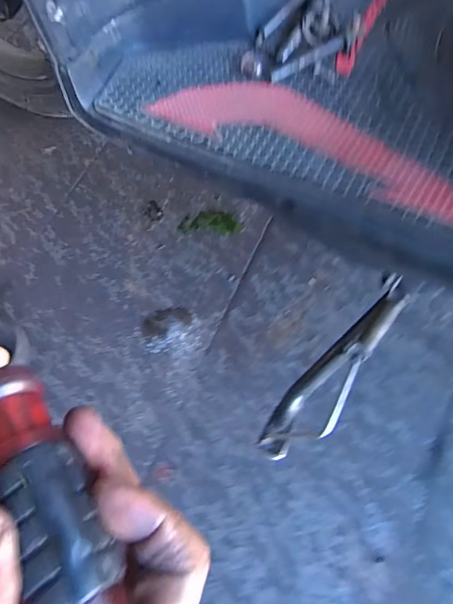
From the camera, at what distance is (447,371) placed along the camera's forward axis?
511mm

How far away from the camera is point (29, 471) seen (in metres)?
0.138

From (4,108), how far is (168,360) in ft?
1.718

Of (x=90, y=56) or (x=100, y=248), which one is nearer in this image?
(x=90, y=56)

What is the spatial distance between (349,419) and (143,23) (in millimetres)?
461

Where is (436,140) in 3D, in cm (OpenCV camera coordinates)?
(14.1, -10.9, 27.2)

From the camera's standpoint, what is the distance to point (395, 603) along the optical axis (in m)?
0.421

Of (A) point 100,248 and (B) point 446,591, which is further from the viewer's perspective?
(A) point 100,248

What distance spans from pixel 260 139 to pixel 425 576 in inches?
18.58

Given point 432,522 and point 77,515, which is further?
point 432,522

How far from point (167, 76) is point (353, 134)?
0.169 m

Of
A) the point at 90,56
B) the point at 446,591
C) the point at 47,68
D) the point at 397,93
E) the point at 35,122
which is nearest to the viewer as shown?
the point at 397,93

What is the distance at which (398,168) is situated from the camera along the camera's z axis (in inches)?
10.47

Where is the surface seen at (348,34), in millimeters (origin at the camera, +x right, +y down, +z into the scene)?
(96, -211, 319)

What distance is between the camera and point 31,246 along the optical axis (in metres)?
0.583

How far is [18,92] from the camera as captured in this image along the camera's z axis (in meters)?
0.639

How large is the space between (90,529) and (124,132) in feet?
0.966

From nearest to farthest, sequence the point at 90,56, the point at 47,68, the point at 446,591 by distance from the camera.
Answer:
the point at 90,56, the point at 446,591, the point at 47,68

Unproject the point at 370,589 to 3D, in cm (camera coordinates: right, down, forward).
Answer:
(15.1, 30.3, 42.5)

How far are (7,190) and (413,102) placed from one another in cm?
57.5

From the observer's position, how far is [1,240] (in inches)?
22.96

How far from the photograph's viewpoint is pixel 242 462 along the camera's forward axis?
18.62 inches

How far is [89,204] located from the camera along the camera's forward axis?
1.998 feet
